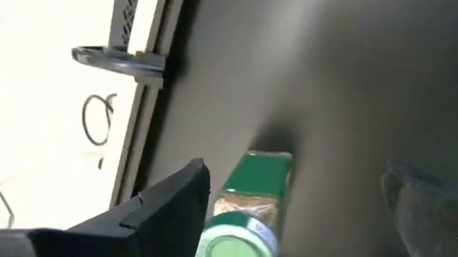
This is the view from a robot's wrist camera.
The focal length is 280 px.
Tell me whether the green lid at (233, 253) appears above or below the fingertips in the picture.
below
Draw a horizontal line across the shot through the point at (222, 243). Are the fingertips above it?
yes
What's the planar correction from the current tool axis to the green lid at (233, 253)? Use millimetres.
left 28 mm, down 51 mm
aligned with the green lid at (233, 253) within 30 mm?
no
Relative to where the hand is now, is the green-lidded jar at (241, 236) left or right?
left
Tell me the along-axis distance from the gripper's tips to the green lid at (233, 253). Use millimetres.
12 mm
